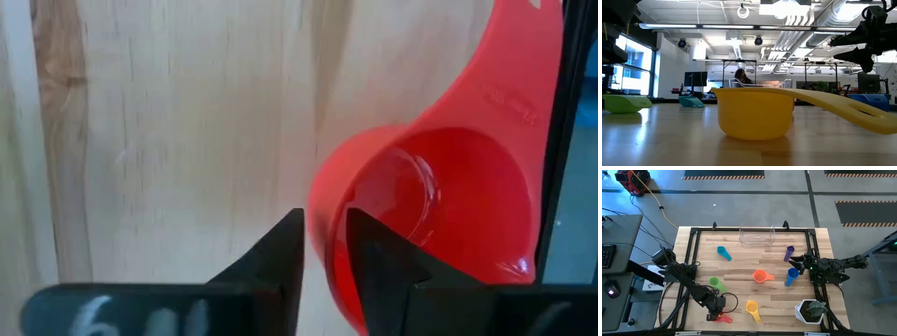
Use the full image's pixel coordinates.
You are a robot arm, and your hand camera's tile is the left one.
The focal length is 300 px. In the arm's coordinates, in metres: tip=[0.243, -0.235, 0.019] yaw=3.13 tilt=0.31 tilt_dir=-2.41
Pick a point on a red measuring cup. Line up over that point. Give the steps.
Red measuring cup: pixel (440, 195)
Spot straight below the gripper: (329, 223)
Error right in the image ≈ 0.055 m
Error up in the image ≈ 0.004 m
Image right, in the arm's axes = (cos(yaw), sin(yaw)) = (cos(3.13), sin(3.13)) = (-1.000, 0.012)
Image up, in the arm's axes = (-sin(yaw), cos(yaw)) = (-0.012, -1.000)
Move = error right × image right + error up × image up = 0.055 × (-1.000, 0.012) + 0.004 × (-0.012, -1.000) = (-0.055, -0.003) m
Target = tip + move = (0.243, -0.235) + (-0.055, -0.003) = (0.188, -0.238) m
Length of the move = √((-0.055)² + (-0.003)²) = 0.055 m
Lined up before moving (within 0.02 m)? 0.055 ≥ 0.02, so no
